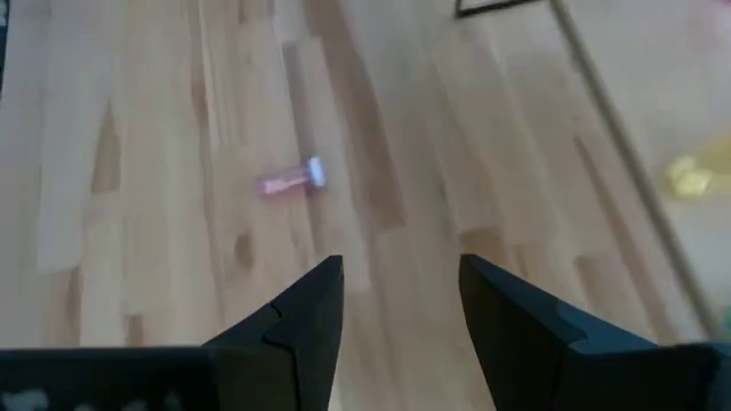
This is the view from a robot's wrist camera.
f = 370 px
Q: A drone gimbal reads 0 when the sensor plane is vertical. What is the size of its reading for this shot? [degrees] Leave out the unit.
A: 73
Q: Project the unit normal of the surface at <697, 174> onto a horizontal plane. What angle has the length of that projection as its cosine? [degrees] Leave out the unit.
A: 90
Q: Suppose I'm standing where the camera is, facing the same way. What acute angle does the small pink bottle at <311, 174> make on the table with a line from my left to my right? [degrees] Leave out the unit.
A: 15
